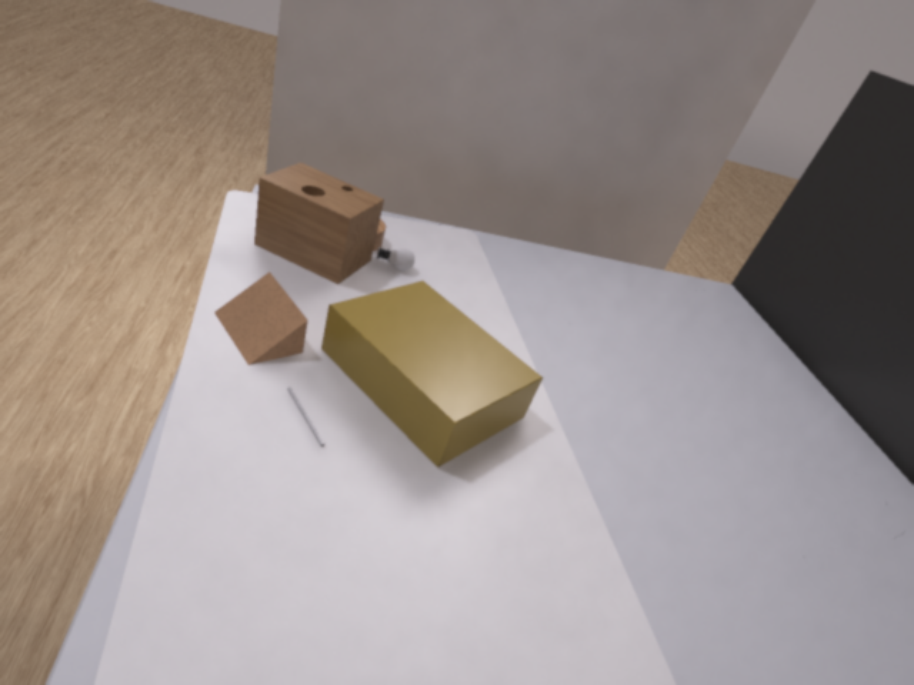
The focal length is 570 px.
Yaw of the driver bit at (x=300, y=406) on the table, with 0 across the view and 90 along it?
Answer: 55 degrees
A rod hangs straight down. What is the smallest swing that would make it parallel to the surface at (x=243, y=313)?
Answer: 53 degrees
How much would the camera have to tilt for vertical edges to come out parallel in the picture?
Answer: 35 degrees
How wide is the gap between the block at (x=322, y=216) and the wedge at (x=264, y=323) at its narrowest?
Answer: 75 mm
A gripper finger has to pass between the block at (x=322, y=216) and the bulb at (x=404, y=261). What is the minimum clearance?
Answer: 5 mm
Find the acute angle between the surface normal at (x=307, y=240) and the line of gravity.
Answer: 90 degrees
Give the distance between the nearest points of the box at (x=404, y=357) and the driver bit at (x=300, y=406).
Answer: 47 mm
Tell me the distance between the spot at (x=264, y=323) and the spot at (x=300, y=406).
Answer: 85 mm
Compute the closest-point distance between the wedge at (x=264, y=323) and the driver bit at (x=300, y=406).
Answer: 36 mm
